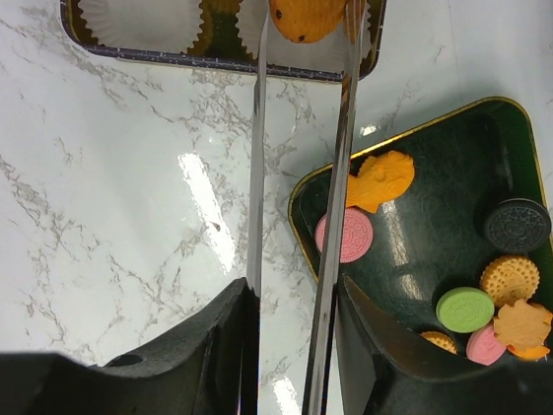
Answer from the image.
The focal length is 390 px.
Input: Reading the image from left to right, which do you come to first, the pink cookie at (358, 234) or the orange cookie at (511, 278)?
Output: The pink cookie
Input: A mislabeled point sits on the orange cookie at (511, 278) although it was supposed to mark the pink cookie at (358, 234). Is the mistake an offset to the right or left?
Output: Right
